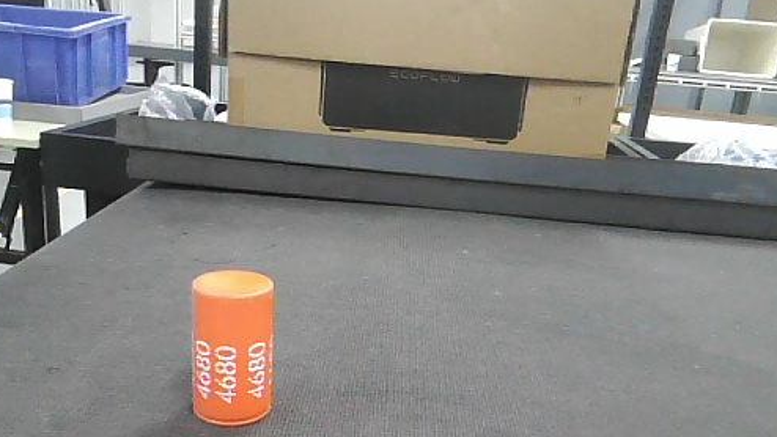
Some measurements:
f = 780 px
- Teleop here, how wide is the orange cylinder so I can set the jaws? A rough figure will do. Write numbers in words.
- four centimetres
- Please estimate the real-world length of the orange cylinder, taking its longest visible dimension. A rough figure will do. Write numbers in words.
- nine centimetres
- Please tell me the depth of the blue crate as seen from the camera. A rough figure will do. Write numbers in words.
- one hundred forty-six centimetres
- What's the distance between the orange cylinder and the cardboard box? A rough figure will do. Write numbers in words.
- fifty-nine centimetres
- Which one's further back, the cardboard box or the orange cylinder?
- the cardboard box
